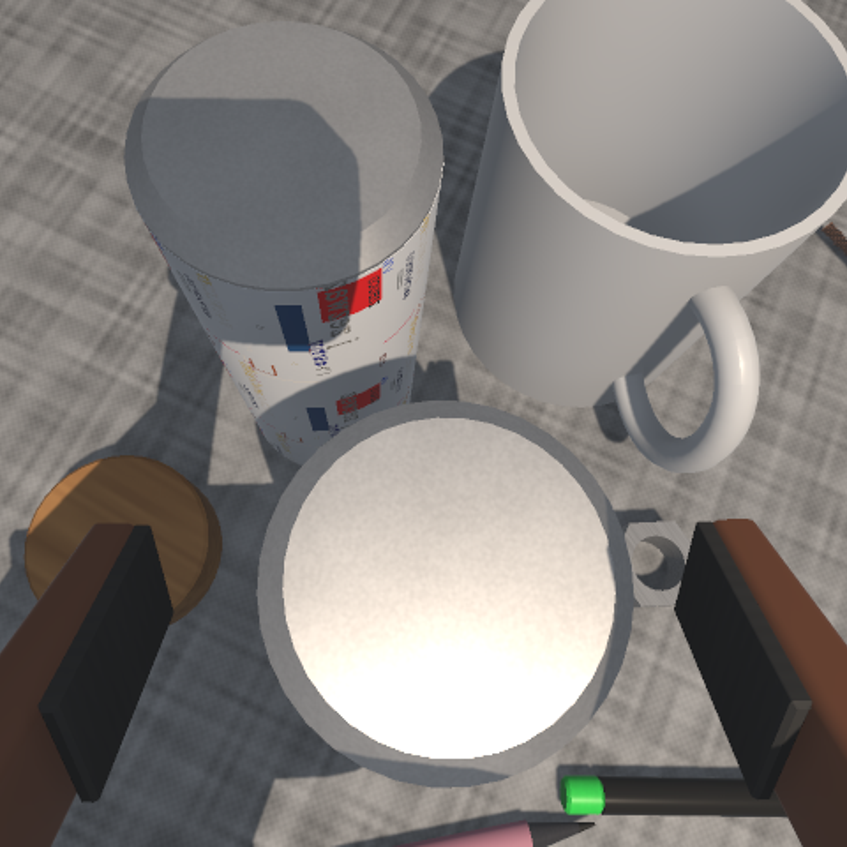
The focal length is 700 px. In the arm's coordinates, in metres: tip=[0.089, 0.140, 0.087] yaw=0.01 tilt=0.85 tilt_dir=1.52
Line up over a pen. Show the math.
Pen: pixel (664, 796)
Spot straight below the gripper: (419, 573)
Gap right in the image ≈ 0.078 m
Gap up in the image ≈ -0.053 m
Image right, in the arm's axes = (cos(yaw), sin(yaw)) = (cos(0.01), sin(0.01)) = (1.000, 0.010)
Image up, in the arm's axes = (-sin(yaw), cos(yaw)) = (-0.010, 1.000)
Move = gap right * image right + gap up * image up = 0.078 * (1.000, 0.010) + (-0.053) * (-0.010, 1.000) = (0.079, -0.052) m
Target = tip + move = (0.089, 0.140) + (0.079, -0.052) = (0.168, 0.088) m
Length of the move = sqrt(0.079^2 + (-0.052)^2) = 0.095 m
Lined up before moving (within 0.02 m)? 0.095 >= 0.02, so no
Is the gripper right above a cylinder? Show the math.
Cylinder: pixel (136, 503)
Spot straight below the gripper: (419, 573)
Gap right in the image ≈ -0.077 m
Gap up in the image ≈ 0.030 m
Image right, in the arm's axes = (cos(yaw), sin(yaw)) = (cos(0.01), sin(0.01)) = (1.000, 0.010)
Image up, in the arm's axes = (-sin(yaw), cos(yaw)) = (-0.010, 1.000)
Move = gap right * image right + gap up * image up = -0.077 * (1.000, 0.010) + 0.030 * (-0.010, 1.000) = (-0.077, 0.029) m
Target = tip + move = (0.089, 0.140) + (-0.077, 0.029) = (0.012, 0.169) m
Length of the move = sqrt((-0.077)^2 + 0.029^2) = 0.082 m
Lined up (within 0.02 m)? 0.082 >= 0.02, so no
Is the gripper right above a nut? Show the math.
Nut: pixel (673, 556)
Spot straight below the gripper: (419, 573)
Gap right in the image ≈ 0.090 m
Gap up in the image ≈ 0.016 m
Image right, in the arm's axes = (cos(yaw), sin(yaw)) = (cos(0.01), sin(0.01)) = (1.000, 0.010)
Image up, in the arm's axes = (-sin(yaw), cos(yaw)) = (-0.010, 1.000)
Move = gap right * image right + gap up * image up = 0.090 * (1.000, 0.010) + 0.016 * (-0.010, 1.000) = (0.090, 0.017) m
Target = tip + move = (0.089, 0.140) + (0.090, 0.017) = (0.179, 0.157) m
Length of the move = sqrt(0.090^2 + 0.017^2) = 0.092 m
Lined up (within 0.02 m)? 0.092 >= 0.02, so no
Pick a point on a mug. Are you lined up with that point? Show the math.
Mug: pixel (657, 161)
Spot straight below the gripper: (419, 573)
Gap right in the image ≈ 0.087 m
Gap up in the image ≈ 0.145 m
Image right, in the arm's axes = (cos(yaw), sin(yaw)) = (cos(0.01), sin(0.01)) = (1.000, 0.010)
Image up, in the arm's axes = (-sin(yaw), cos(yaw)) = (-0.010, 1.000)
Move = gap right * image right + gap up * image up = 0.087 * (1.000, 0.010) + 0.145 * (-0.010, 1.000) = (0.086, 0.146) m
Target = tip + move = (0.089, 0.140) + (0.086, 0.146) = (0.175, 0.286) m
Length of the move = sqrt(0.086^2 + 0.146^2) = 0.169 m
Lined up (within 0.02 m)? 0.169 >= 0.02, so no
